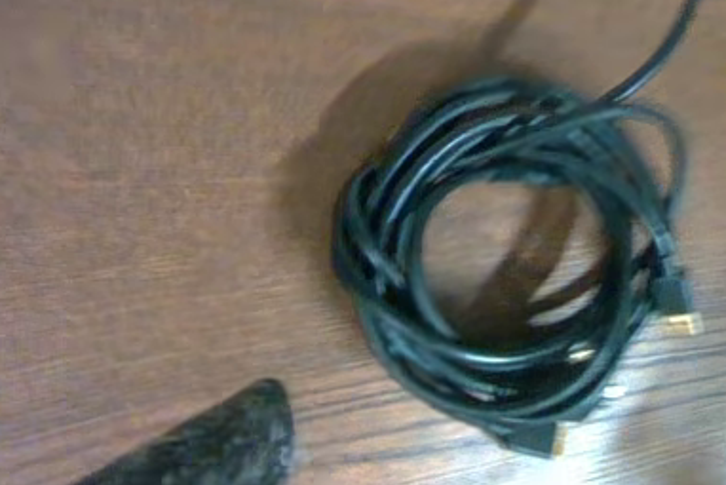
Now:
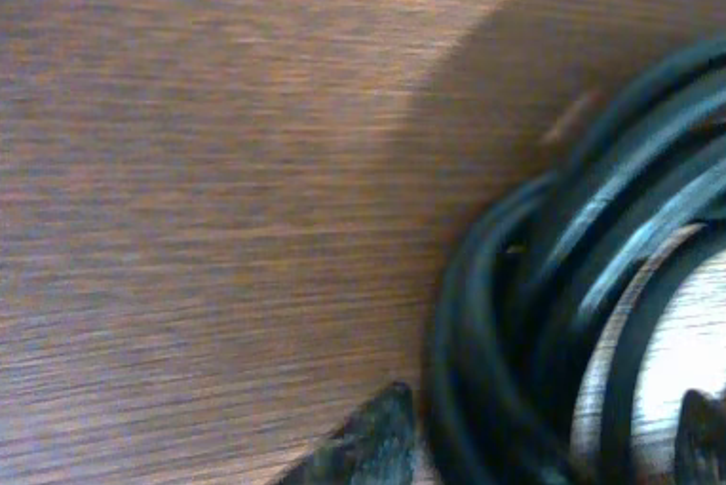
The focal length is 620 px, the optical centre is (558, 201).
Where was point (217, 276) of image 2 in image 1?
[230, 205]
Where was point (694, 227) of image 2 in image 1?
[455, 170]
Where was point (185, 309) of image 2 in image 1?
[214, 220]
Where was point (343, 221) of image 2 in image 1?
[290, 178]
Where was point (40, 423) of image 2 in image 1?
[148, 274]
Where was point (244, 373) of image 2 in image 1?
[243, 252]
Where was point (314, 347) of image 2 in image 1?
[278, 240]
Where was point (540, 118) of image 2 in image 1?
[387, 127]
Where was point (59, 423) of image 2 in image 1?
[157, 274]
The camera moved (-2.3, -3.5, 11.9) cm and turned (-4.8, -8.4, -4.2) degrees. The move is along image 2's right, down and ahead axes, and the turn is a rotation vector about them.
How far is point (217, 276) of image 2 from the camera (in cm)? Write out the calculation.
Match in image 1: (230, 205)
Lens distortion: small
Without the rotation = (230, 205) rotated by (4.8, 8.4, 4.2) degrees = (340, 135)
Disparity in y = 135 - 276 = -141 px
Pixels from centre = 135 - 201 = -66 px
Depth = (focal length * move down - pixels from centre * move ahead) / disparity = (620 * (-3.5) - (-66) * 11.9) / (-141) = (-2170 - (-785.4)) / (-141) = -1384.6 / (-141) = 9.8 cm
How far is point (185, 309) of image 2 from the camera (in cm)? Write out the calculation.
Match in image 1: (214, 220)
Lens distortion: small
Without the rotation = (214, 220) rotated by (4.8, 8.4, 4.2) degrees = (325, 148)
Disparity in y = 148 - 309 = -161 px
Pixels from centre = 148 - 201 = -53 px
Depth = (focal length * move down - pixels from centre * move ahead) / disparity = (620 * (-3.5) - (-53) * 11.9) / (-161) = (-2170 - (-630.7)) / (-161) = -1539.3 / (-161) = 9.6 cm
